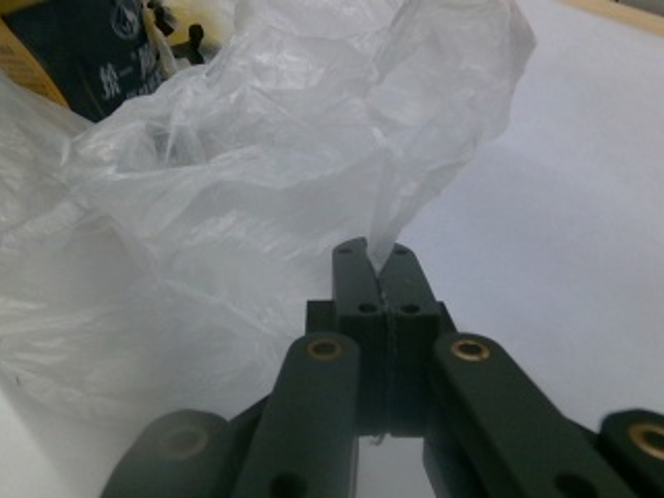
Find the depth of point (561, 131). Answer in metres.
Approx. 0.249 m.
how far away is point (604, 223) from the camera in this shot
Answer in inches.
Approx. 8.4 in.
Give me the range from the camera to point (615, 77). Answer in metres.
Approx. 0.274 m.
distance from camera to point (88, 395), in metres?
Approx. 0.166 m.
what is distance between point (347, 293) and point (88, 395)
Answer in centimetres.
Approx. 13.0 cm.
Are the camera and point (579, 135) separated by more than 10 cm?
Yes.
